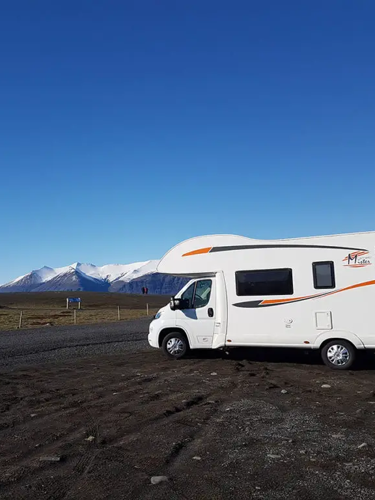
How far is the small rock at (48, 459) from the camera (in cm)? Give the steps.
Edge pixels: (38, 459), (61, 459)
Physical size ≈ 26.8 cm
Size in pixels = 61 - 38 = 23 px
Focal length ≈ 500 px
Depth = focal length · physical size / size in pixels = 500 · 26.8 / 23 = 582.6 cm
